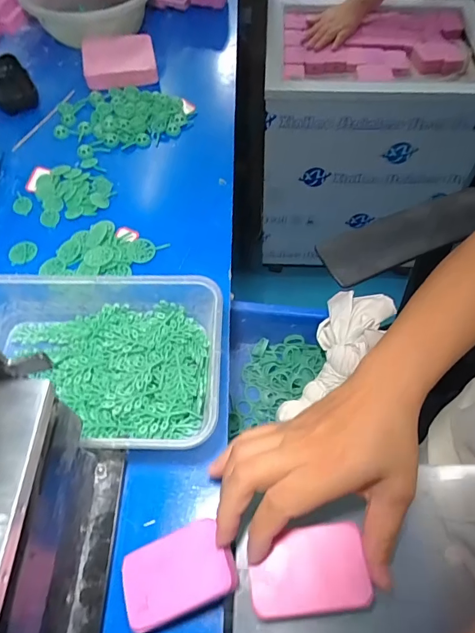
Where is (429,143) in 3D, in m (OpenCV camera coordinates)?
(0.420, -0.376, 0.921)

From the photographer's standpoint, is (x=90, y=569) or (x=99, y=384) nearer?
(x=90, y=569)

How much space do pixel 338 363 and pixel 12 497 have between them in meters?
0.354

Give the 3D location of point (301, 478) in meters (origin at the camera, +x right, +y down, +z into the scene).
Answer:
(0.037, 0.094, 0.240)

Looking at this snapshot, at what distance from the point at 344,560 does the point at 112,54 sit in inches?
26.35

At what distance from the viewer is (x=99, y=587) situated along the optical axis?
0.897 feet

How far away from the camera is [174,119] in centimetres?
55.4

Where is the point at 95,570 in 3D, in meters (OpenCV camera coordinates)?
(-0.094, 0.169, 0.278)

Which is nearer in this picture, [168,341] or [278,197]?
[168,341]

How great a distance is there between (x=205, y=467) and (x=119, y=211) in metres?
0.294

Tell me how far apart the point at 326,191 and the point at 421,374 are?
0.846m

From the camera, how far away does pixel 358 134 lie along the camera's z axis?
0.920m

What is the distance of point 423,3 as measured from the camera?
3.496 ft

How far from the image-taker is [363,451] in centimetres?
24.7

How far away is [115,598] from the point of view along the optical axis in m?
0.279

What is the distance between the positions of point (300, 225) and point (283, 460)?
0.977 metres

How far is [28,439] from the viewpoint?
18.4cm

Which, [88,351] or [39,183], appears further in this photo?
[39,183]

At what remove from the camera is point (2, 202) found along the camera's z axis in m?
0.487

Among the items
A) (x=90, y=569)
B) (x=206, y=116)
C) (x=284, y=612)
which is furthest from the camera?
(x=206, y=116)

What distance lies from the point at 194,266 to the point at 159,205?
0.098 metres

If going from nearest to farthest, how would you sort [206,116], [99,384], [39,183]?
[99,384] < [39,183] < [206,116]

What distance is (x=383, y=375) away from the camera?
0.288 m
